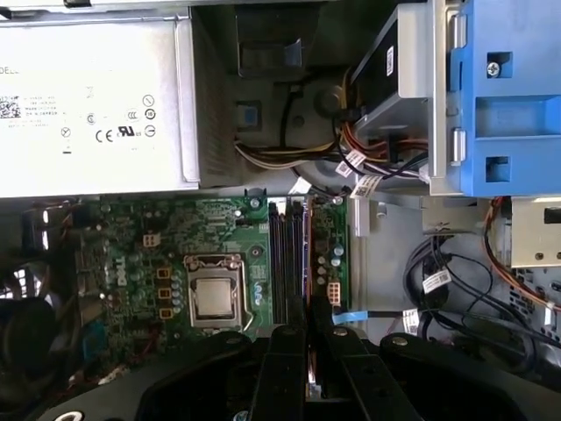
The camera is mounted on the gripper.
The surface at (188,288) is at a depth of 0.31 meters.
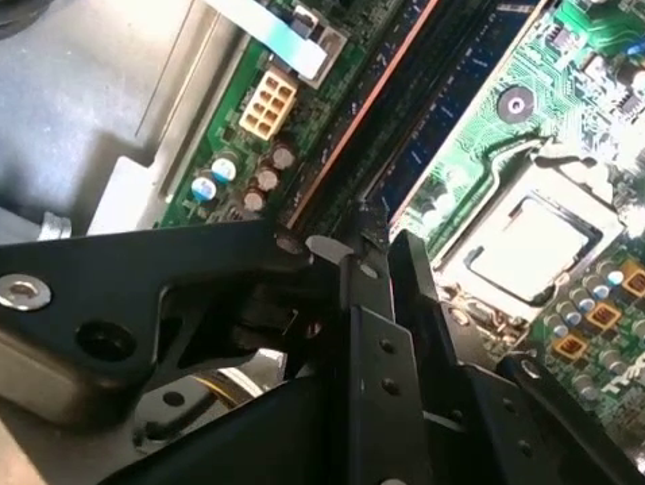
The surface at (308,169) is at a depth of 0.17 meters.
